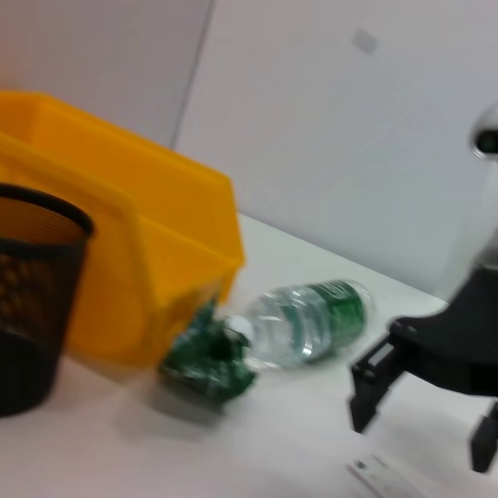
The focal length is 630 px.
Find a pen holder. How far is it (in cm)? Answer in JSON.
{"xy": [23, 300], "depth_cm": 32.9}
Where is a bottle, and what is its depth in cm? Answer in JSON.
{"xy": [307, 320], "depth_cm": 50.3}
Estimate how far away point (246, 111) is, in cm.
83.6
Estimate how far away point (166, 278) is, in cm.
52.7
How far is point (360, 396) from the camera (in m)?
0.366
